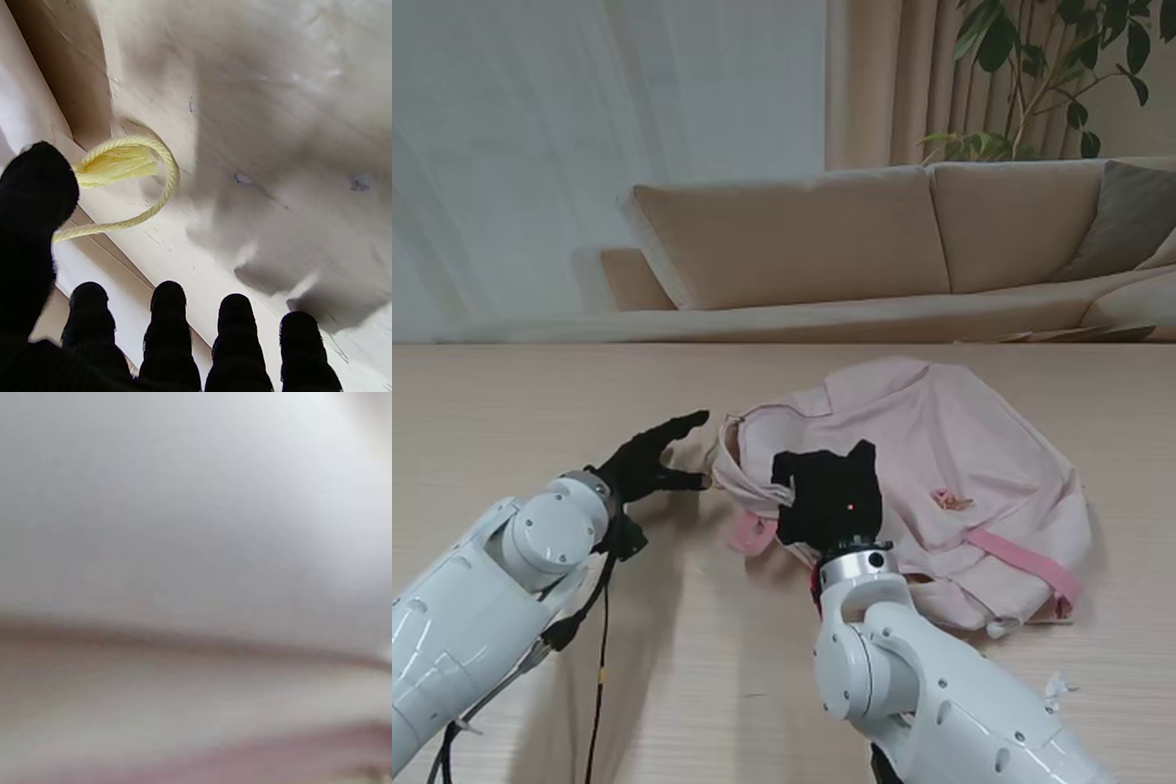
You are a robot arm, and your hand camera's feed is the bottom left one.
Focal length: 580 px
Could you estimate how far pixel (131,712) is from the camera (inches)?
Close to 2.7 in.

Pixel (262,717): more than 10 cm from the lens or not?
No

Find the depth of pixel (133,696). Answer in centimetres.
Around 7.0 cm.

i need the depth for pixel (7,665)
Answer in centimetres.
I'd estimate 6.9 cm.

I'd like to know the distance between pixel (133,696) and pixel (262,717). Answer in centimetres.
Straight line: 1.7 cm.

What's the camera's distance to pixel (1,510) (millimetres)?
Maybe 66 mm.

